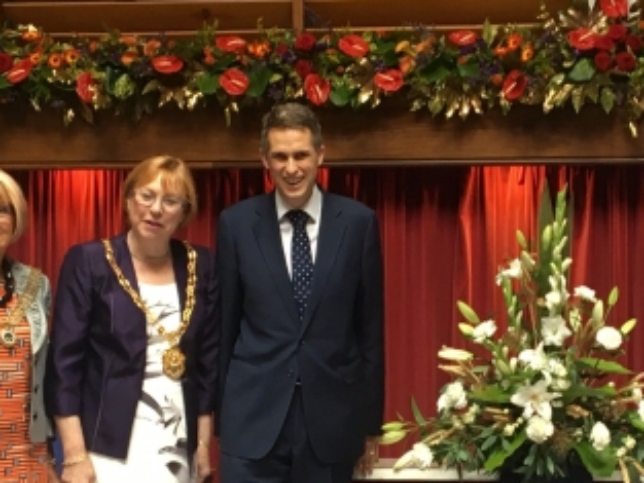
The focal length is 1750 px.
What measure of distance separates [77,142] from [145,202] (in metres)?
2.07

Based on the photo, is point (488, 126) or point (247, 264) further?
point (488, 126)

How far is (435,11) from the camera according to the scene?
625 cm

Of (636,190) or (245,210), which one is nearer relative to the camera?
(245,210)

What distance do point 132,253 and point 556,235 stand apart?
1126 millimetres

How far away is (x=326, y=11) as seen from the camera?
6.33m

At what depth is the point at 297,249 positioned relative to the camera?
450 centimetres

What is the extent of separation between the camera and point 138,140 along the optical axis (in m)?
6.35

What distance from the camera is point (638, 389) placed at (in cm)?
468

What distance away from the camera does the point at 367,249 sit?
4554 mm

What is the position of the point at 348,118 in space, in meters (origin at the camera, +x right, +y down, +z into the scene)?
(0.10, -0.43, 6.21)

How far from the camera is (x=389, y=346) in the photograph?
675cm

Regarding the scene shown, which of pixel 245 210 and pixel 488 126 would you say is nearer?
pixel 245 210

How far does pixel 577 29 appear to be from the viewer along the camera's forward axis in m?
5.89

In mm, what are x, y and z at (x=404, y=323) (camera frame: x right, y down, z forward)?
(316, 316, 6739)

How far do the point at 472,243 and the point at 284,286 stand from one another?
2255 mm

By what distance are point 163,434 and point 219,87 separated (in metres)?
2.02

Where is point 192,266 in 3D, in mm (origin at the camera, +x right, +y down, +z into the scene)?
(-328, 64, 4503)

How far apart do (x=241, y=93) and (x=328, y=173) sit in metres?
0.75

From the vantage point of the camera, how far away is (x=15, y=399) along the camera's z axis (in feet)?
13.9

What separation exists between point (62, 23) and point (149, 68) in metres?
0.48
